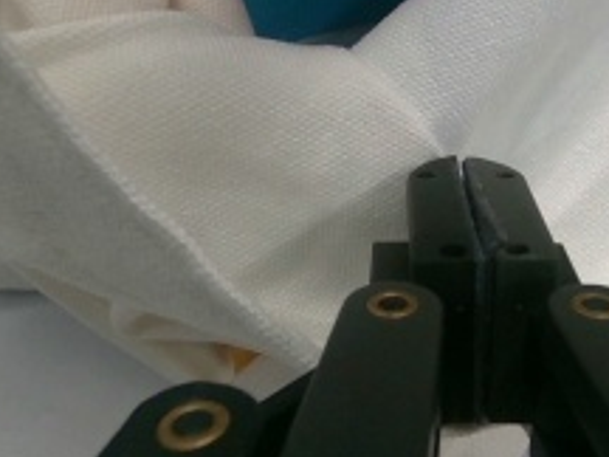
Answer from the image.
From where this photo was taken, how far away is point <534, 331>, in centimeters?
approx. 7.9cm
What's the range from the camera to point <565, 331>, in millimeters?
approx. 68mm
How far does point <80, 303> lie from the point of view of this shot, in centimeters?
approx. 11.7cm
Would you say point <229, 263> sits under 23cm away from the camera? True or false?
true
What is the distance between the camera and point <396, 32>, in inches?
approx. 4.6in
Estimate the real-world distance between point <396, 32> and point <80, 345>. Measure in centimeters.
approx. 9.4cm
